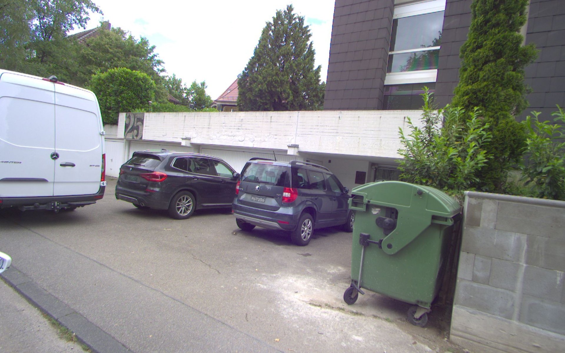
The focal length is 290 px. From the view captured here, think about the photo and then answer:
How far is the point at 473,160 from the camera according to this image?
4.19 meters

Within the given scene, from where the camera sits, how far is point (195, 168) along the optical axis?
25.1ft

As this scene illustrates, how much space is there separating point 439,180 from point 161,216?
6.28 meters

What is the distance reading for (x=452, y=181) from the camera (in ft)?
13.9

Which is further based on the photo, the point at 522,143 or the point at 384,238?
the point at 522,143

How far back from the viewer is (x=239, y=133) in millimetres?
11207

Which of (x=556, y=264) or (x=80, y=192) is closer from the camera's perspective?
(x=556, y=264)

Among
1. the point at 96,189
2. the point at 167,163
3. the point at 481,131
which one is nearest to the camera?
the point at 481,131

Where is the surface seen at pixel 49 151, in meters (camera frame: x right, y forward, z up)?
(-4.20, 5.21, 0.56)

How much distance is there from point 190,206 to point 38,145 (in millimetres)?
3279

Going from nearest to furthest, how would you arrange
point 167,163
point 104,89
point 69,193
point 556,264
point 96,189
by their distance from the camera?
point 556,264, point 69,193, point 96,189, point 167,163, point 104,89

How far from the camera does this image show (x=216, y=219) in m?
7.87

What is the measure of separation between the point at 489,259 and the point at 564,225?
608 millimetres

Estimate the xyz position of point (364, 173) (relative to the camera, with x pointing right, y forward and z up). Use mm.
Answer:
(3050, 10932, 392)

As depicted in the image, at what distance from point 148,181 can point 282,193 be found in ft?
10.6

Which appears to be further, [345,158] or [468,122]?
[345,158]

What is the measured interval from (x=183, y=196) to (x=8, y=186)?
320 centimetres

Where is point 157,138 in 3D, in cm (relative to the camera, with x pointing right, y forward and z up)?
(-604, 1385, 211)

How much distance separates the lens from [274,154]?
1113 cm

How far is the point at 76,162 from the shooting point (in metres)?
5.60

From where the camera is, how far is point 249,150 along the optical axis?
11.7 meters

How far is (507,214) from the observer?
2.62 meters

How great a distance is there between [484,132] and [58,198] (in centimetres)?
715
